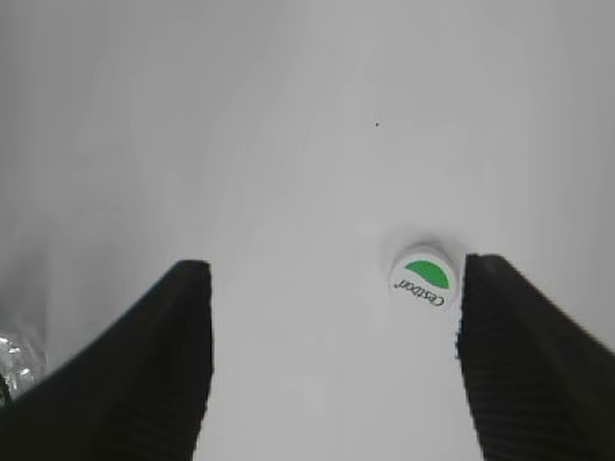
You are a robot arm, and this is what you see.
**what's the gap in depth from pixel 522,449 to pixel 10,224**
266 mm

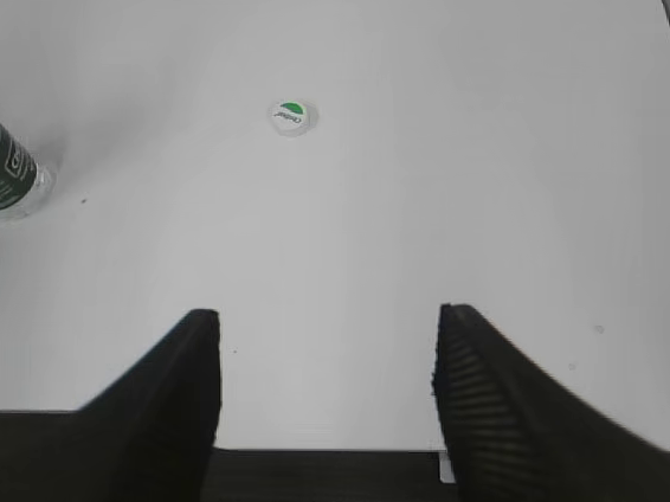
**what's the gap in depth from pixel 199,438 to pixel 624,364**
315 mm

